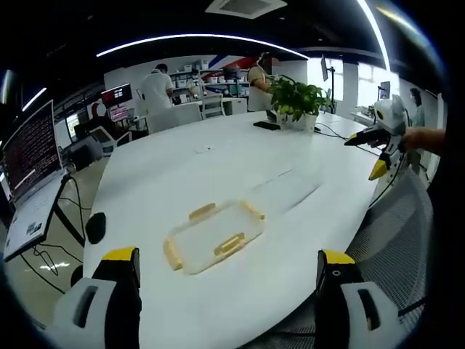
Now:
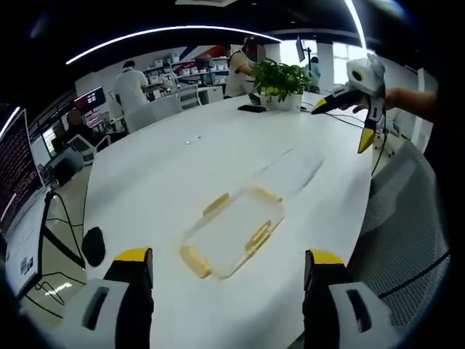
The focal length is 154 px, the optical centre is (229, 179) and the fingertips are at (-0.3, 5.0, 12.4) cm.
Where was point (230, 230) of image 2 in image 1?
[209, 235]
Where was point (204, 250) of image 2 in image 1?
[182, 247]
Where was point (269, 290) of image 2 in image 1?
[231, 293]
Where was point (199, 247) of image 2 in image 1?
[178, 244]
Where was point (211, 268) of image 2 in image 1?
[182, 263]
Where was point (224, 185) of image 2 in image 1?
[217, 196]
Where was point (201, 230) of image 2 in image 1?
[186, 230]
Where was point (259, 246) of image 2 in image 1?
[230, 254]
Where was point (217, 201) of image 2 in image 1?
[203, 208]
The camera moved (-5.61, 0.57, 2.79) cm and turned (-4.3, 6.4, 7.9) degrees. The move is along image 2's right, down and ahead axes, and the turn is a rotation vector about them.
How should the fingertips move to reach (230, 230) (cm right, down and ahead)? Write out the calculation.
Same point in image 1: (209, 235)
Lens distortion: small
Corrected for the turn = (209, 235) rotated by (4.3, -6.4, -7.9) degrees = (199, 226)
Parallax in x = 199 − 230 = -31 px
Pixels from centre = 199 − 229 = -30 px
Depth = (focal length × move right − pixels from centre × move ahead) ÷ parallax = (154 × (-5.61) − (-30) × 2.79) ÷ (-31) = (-863.94 − (-83.7)) ÷ (-31) = -780.24 ÷ (-31) = 25.2 cm
Right of the camera ≈ 0.1 cm
Down from the camera ≈ 8.5 cm
From the fingertips = (right, down, depth) − fingertips = (0.1, 8.5, 25.2) − (-0.3, 5.0, 12.4) = (0.4, 3.5, 12.8) cm
Between the fingers? no
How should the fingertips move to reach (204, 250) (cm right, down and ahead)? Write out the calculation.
Same point in image 1: (182, 247)
Lens distortion: small
Corrected for the turn = (182, 247) rotated by (4.3, -6.4, -7.9) degrees = (174, 243)
Parallax in x = 174 − 204 = -30 px
Pixels from centre = 174 − 229 = -55 px
Depth = (focal length × move right − pixels from centre × move ahead) ÷ parallax = (154 × (-5.61) − (-55) × 2.79) ÷ (-30) = (-863.94 − (-153.45)) ÷ (-30) = -710.49 ÷ (-30) = 23.7 cm
Right of the camera ≈ -4.3 cm
Down from the camera ≈ 11.8 cm
From the fingertips = (right, down, depth) − fingertips = (-4.3, 11.8, 23.7) − (-0.3, 5.0, 12.4) = (-4.0, 6.8, 11.3) cm
Between the fingers? no
